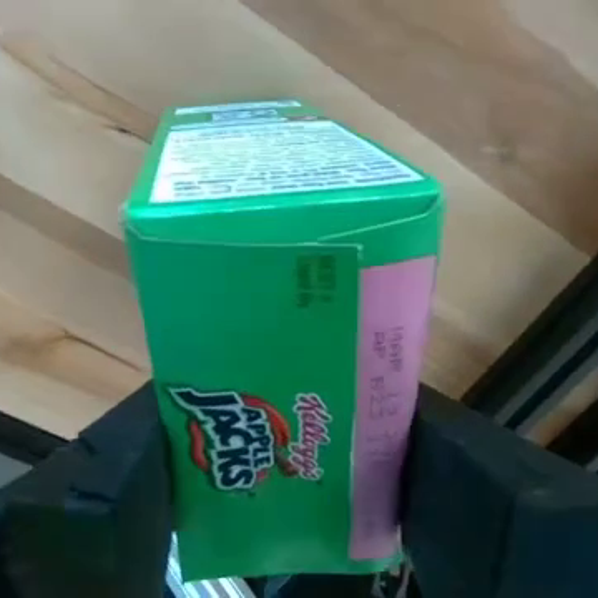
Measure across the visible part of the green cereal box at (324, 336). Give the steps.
Physical size ~ 4.0 cm
Opposite edges: (147, 342), (426, 333)
Apparent size = sqrt((426 - 147)**2 + (342 - 333)**2) = 279 px
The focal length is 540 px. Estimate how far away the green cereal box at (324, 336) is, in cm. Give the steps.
Distance = focal length * physical size / apparent size = 540 * 4.0 / 279 = 7.7 cm
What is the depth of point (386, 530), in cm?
9.2
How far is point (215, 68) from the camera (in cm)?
17.4
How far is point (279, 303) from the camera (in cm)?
7.3
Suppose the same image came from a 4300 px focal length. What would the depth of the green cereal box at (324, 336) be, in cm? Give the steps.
Distance = focal length * physical size / apparent size = 4300 * 4.0 / 279 = 61.6 cm
